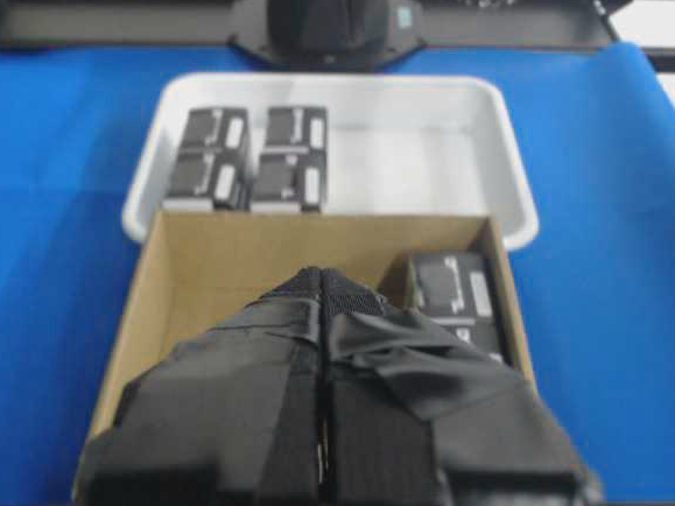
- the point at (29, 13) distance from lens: 33.0 inches.
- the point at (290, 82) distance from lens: 25.9 inches.
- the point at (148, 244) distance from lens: 18.3 inches.
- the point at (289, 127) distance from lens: 23.2 inches.
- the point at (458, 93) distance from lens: 26.5 inches.
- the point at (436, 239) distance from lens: 19.8 inches.
